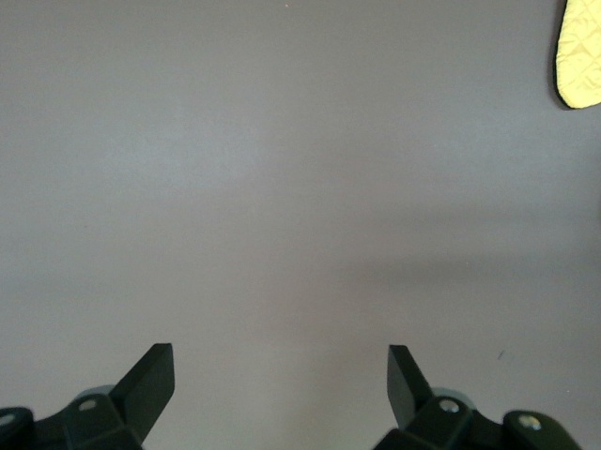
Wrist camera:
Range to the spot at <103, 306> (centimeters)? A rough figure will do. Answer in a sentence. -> Along the camera's viewing axis, the spot at <103, 306> is 63 cm out.
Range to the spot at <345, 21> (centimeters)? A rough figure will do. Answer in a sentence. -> Along the camera's viewing axis, the spot at <345, 21> is 56 cm out.
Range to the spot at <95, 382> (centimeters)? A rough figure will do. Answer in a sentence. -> Along the camera's viewing axis, the spot at <95, 382> is 65 cm out.
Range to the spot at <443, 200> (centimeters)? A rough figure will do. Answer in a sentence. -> Along the camera's viewing axis, the spot at <443, 200> is 60 cm out.
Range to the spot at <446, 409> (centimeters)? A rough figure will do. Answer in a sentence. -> Along the camera's viewing axis, the spot at <446, 409> is 10 cm out.
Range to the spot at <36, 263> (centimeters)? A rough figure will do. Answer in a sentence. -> Along the camera's viewing axis, the spot at <36, 263> is 62 cm out.
